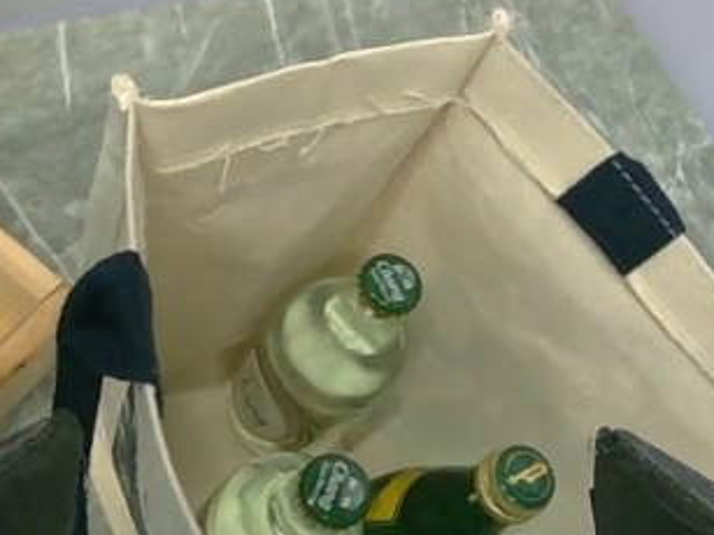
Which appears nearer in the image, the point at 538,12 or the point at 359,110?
the point at 359,110

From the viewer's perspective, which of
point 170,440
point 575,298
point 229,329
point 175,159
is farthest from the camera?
point 170,440

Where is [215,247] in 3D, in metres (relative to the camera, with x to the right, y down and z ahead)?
(-0.054, -0.007, 0.349)

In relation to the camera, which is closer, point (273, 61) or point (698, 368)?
point (698, 368)

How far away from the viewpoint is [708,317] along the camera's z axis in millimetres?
317

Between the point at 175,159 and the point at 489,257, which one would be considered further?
the point at 489,257

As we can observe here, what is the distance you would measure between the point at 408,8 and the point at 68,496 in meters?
0.614

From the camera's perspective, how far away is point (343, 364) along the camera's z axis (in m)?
0.399

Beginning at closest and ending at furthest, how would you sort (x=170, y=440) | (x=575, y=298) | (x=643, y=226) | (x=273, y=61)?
(x=643, y=226) → (x=575, y=298) → (x=170, y=440) → (x=273, y=61)

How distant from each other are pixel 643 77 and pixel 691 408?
0.503m

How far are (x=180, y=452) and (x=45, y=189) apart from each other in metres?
0.172

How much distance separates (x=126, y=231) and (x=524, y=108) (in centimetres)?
15.3

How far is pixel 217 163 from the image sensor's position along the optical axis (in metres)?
0.301

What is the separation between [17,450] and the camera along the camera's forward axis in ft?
0.411

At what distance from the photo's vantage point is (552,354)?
1.221 feet

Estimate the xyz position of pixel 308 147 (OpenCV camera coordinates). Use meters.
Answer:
(-0.017, -0.041, 0.322)

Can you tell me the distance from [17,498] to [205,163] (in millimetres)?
186

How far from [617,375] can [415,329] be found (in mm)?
113

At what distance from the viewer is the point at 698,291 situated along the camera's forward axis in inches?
12.43

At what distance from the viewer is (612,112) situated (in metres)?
0.739

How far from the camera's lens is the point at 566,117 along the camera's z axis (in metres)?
0.322

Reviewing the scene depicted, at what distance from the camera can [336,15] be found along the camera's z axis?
0.674 metres

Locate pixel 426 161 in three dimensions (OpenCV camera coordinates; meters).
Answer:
(0.028, -0.042, 0.367)
